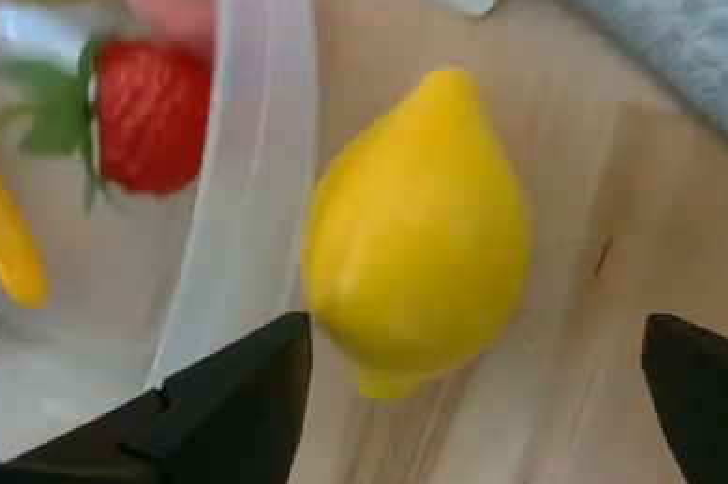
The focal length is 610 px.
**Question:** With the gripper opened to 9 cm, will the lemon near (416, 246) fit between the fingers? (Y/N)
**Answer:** Y.

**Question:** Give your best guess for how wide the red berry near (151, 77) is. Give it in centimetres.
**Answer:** 2.1

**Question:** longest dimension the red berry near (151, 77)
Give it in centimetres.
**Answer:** 2.9

